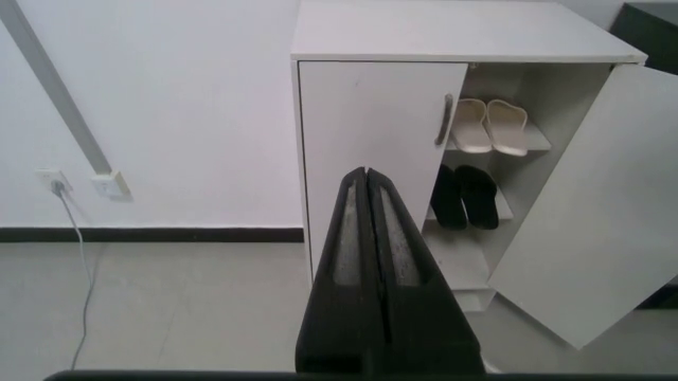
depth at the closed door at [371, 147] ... 57.8 cm
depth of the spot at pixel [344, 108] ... 52.3 cm
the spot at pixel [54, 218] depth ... 109.8 cm
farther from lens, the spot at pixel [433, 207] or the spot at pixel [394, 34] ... the spot at pixel [433, 207]
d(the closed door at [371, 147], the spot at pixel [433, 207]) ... 33.0 cm
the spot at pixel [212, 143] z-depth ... 90.2 cm
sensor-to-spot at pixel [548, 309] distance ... 82.4 cm
